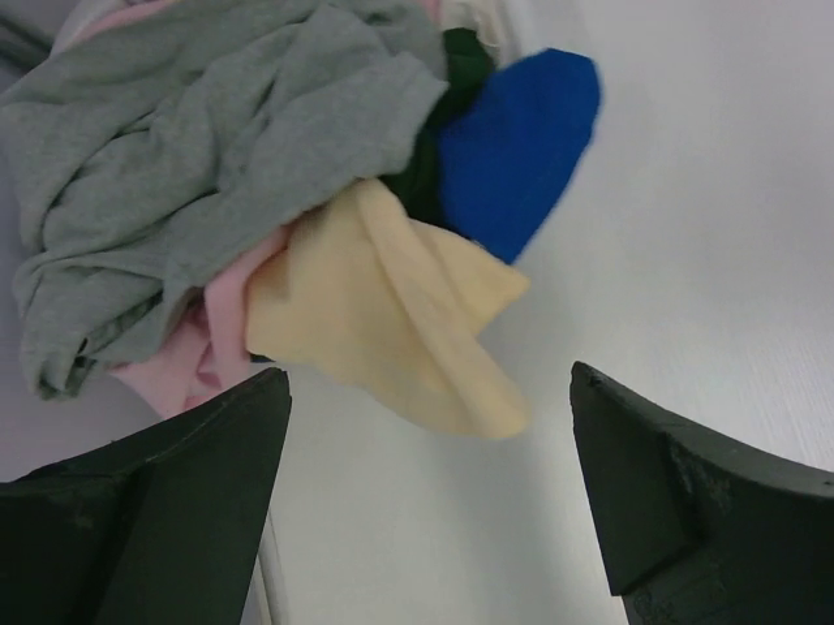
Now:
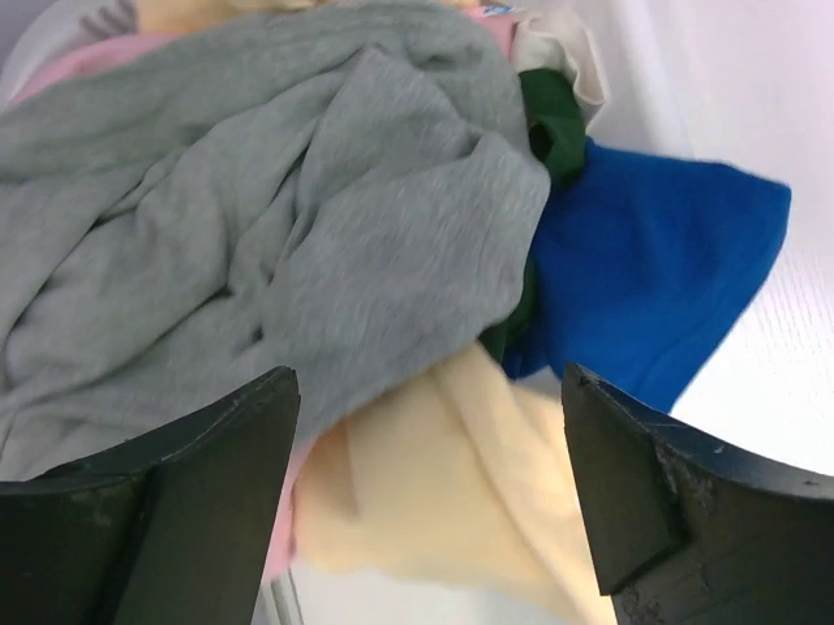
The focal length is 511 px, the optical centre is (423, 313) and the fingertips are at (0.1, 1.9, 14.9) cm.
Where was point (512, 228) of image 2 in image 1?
[410, 107]
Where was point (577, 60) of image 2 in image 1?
[482, 16]
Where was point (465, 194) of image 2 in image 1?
[379, 86]
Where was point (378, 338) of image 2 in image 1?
[310, 176]
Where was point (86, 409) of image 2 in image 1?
[101, 262]
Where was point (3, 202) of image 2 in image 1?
[51, 116]
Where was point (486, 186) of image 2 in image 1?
[394, 79]
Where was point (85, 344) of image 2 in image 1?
[103, 217]
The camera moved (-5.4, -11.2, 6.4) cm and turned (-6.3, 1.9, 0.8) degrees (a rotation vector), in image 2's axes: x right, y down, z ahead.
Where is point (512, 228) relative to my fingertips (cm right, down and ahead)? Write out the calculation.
Match in image 1: (410, 107)
Lens distortion: small
Without the rotation = (410, 107) rotated by (6.3, -1.9, -0.8) degrees = (388, 38)
Disparity in y = 38 - 228 = -190 px
Pixels from centre = 38 - 313 = -275 px
Depth = (focal length · move down - pixels from centre · move ahead) / disparity = (511 · (-11.2) - (-275) · 6.4) / (-190) = (-5723.2 - (-1760)) / (-190) = -3963.2 / (-190) = 20.9 cm
Right of the camera = (x - centre x) · depth / focal length = (512 - 423) · 20.9 / 511 = 3.6 cm
Down from the camera = (y - centre y) · depth / focal length = (228 - 313) · 20.9 / 511 = -3.5 cm
Offset = (right, down, depth) - fingertips = (3.6, -3.5, 20.9) - (0.1, 1.9, 14.9) = (3.5, -5.4, 6.0) cm
Between the fingers? no
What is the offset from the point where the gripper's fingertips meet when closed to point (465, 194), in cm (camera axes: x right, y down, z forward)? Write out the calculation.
Match in image 1: (379, 86)
Lens distortion: small
Without the rotation = (379, 86) rotated by (6.3, -1.9, -0.8) degrees = (355, 15)
Disparity in y = 15 - 194 = -179 px
Pixels from centre = 15 - 313 = -298 px
Depth = (focal length · move down - pixels from centre · move ahead) / disparity = (511 · (-11.2) - (-298) · 6.4) / (-179) = (-5723.2 - (-1907.2)) / (-179) = -3816 / (-179) = 21.3 cm
Right of the camera = (x - centre x) · depth / focal length = (465 - 423) · 21.3 / 511 = 1.8 cm
Down from the camera = (y - centre y) · depth / focal length = (194 - 313) · 21.3 / 511 = -5.0 cm
Offset = (right, down, depth) - fingertips = (1.8, -5.0, 21.3) - (0.1, 1.9, 14.9) = (1.7, -6.9, 6.4) cm
Between the fingers? no
